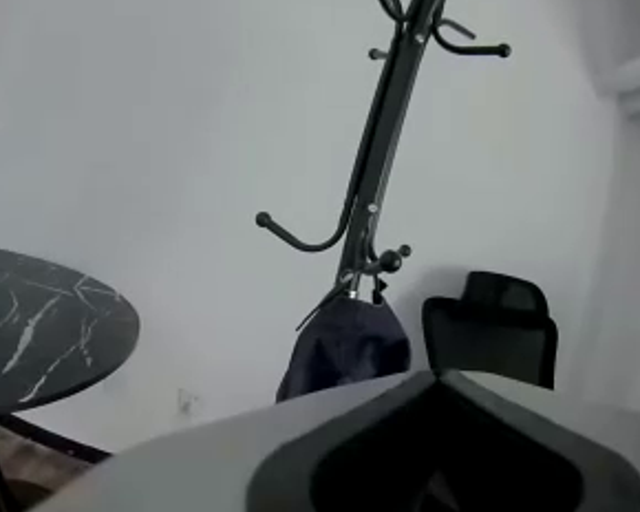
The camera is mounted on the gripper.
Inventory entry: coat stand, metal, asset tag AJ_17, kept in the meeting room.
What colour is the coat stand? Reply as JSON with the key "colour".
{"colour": "black"}
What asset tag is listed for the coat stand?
AJ_17
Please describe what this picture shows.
A tilted view of a room shows a coat stand with something dark hanging from it, a round table on the left and a mesh-backed chair against a pale wall, with part of the gripper in the foreground.
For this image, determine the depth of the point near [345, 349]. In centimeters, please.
~34.3 cm
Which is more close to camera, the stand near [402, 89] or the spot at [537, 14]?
The stand near [402, 89]
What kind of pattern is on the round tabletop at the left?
White marble-like veins
